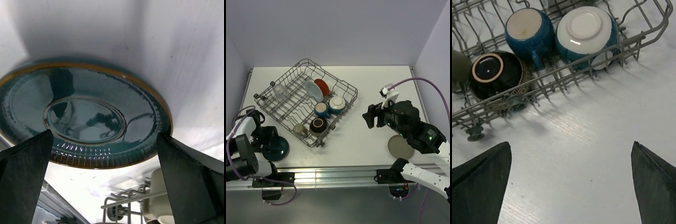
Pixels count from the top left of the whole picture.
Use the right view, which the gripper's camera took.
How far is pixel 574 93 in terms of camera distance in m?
0.48

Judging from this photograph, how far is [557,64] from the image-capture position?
498 mm

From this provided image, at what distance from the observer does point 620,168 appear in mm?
425

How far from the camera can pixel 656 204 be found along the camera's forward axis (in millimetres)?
98

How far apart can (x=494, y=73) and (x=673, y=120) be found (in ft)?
0.99

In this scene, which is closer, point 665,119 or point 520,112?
point 665,119

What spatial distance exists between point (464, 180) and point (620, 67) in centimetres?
42.0

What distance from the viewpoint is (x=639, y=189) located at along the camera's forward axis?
126 millimetres

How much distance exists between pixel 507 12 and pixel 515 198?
36.7 centimetres

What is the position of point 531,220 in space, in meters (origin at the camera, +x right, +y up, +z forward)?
(-0.052, -0.174, 0.426)

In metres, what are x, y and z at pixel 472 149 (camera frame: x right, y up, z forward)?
(-0.162, -0.066, 0.480)

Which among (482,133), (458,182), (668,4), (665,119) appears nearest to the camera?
(458,182)

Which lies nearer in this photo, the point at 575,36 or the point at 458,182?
the point at 458,182

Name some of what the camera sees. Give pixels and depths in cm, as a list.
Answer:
- dark bowl (495, 72): 43.6 cm

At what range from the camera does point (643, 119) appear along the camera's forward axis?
44.2 cm

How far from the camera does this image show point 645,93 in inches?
17.91

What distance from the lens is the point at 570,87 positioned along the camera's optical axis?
1.577ft

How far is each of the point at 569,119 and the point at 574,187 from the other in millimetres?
115
